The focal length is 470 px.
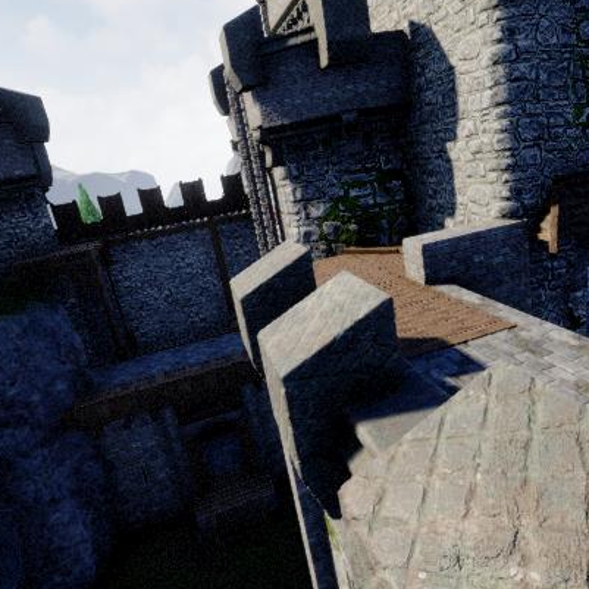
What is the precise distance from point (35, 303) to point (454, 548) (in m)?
19.8

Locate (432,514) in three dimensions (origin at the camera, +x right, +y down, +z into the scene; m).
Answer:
(0.70, 1.10, 2.33)

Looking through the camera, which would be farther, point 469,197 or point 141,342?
point 141,342

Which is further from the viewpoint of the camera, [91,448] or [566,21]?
[91,448]

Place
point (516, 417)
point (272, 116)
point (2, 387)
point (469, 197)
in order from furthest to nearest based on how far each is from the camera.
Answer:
1. point (2, 387)
2. point (272, 116)
3. point (469, 197)
4. point (516, 417)

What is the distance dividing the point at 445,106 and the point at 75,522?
18.4 metres

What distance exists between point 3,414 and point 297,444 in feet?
53.2

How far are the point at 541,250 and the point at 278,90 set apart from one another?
9362mm

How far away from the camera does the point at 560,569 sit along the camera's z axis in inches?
70.8

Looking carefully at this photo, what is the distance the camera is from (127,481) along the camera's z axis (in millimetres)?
19001

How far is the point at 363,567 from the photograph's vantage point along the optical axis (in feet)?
8.66

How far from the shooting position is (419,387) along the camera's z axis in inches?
185

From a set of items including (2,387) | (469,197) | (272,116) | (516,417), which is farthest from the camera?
(2,387)

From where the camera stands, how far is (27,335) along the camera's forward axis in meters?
17.9

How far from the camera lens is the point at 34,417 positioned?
17.5 metres

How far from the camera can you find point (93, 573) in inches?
681

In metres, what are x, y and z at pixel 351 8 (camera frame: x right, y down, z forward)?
(1.64, -8.01, 12.90)

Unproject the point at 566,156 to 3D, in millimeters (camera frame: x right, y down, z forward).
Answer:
(6823, -3460, 11206)

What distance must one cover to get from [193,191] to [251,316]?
18.7m

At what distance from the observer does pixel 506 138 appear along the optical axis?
1092cm

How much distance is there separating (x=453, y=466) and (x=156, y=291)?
23307mm

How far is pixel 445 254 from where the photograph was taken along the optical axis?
10.9 meters
